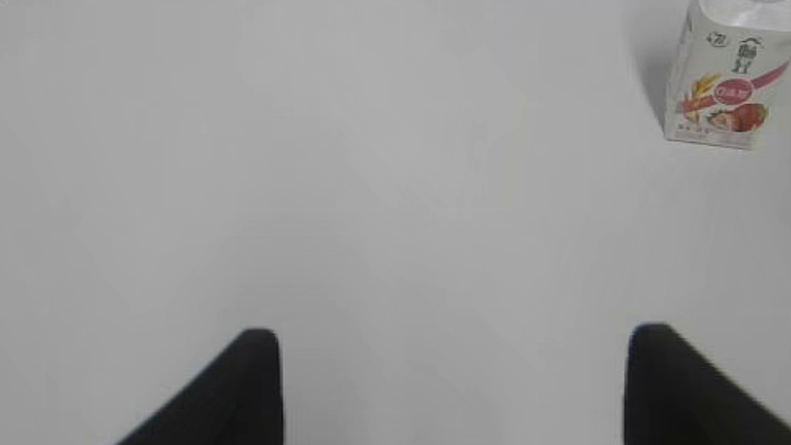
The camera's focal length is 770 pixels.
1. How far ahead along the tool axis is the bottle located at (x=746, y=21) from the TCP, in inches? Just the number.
10.8
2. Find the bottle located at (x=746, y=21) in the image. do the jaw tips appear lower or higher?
lower
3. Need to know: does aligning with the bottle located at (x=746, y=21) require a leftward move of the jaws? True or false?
false
